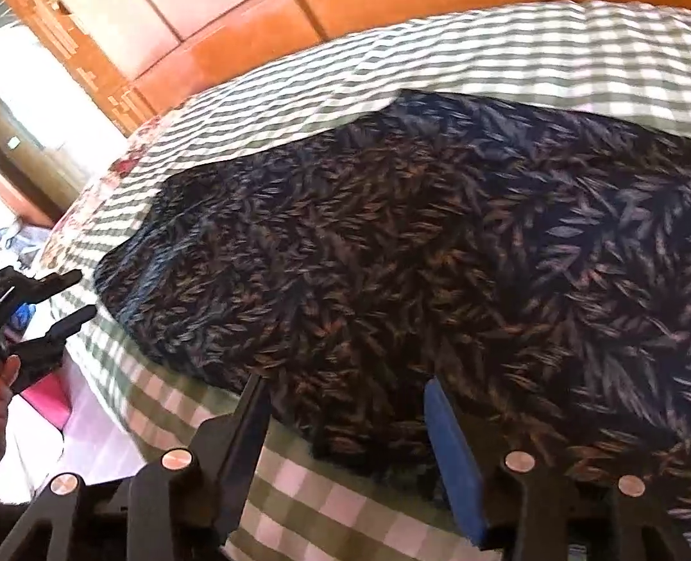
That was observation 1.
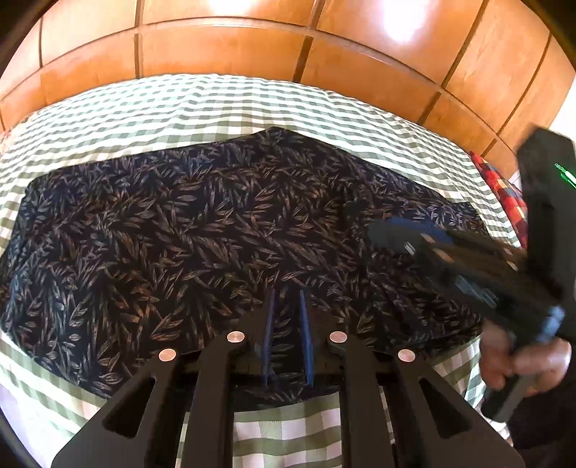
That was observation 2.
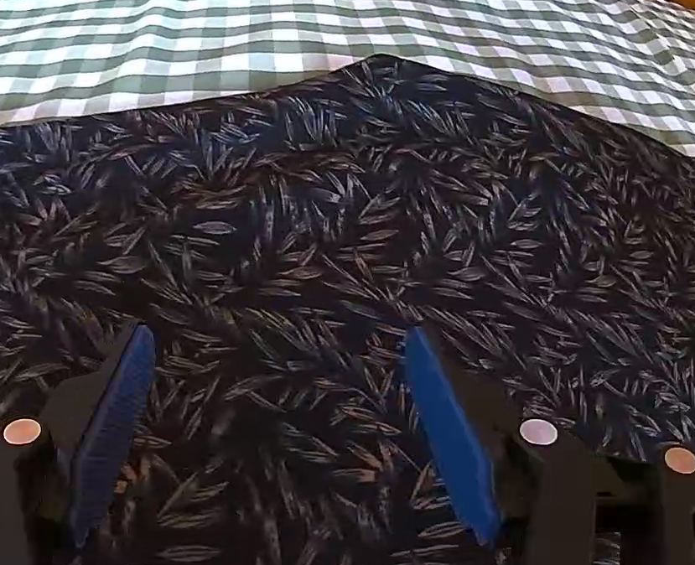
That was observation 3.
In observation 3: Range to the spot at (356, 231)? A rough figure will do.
20 centimeters

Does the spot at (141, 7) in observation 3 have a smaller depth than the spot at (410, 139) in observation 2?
yep

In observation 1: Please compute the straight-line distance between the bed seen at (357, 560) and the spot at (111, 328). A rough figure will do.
33 centimeters

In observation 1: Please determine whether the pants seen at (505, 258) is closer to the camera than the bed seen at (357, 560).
nope

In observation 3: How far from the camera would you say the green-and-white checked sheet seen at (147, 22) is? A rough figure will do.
28 centimeters

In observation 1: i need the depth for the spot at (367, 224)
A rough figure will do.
24 centimeters

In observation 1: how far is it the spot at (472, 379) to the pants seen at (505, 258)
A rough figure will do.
6 centimeters

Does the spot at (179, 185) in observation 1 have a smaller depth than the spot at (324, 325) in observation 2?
nope

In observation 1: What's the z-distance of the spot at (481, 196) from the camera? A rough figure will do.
21 centimeters

